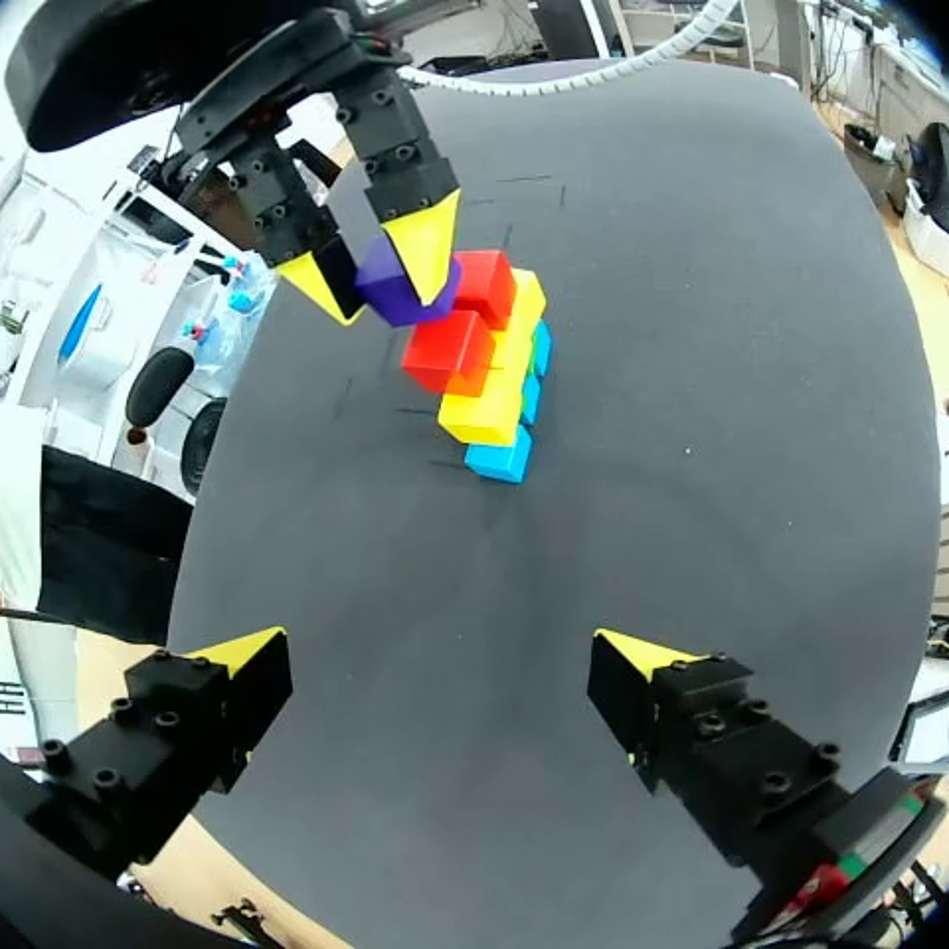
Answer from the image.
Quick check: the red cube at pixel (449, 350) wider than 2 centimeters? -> Yes.
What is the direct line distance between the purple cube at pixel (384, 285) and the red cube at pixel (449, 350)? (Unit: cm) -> 4.0 centimeters.
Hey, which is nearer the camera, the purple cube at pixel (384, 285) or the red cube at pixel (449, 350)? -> The purple cube.
